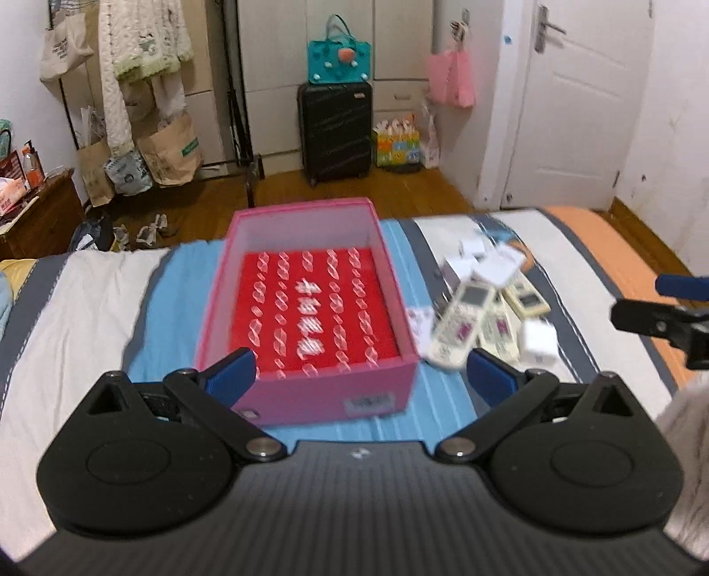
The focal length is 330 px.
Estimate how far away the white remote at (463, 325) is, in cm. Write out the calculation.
Actual span ≈ 5.4 cm
Edge pixels: (442, 317), (480, 332)
Span in pixels = sqrt((480 - 442)^2 + (332 - 317)^2) = 41 px
Depth = focal length * actual span / span in pixels = 330 * 5.4 / 41 = 43.5 cm
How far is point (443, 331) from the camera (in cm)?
41.2
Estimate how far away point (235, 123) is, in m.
1.70
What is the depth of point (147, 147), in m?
1.24
